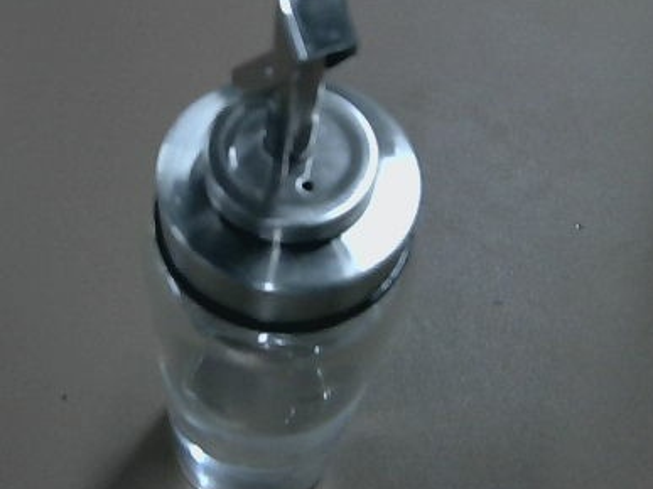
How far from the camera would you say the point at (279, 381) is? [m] 0.195 m
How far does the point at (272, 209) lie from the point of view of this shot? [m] 0.157 m
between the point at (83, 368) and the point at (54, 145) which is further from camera The point at (54, 145)
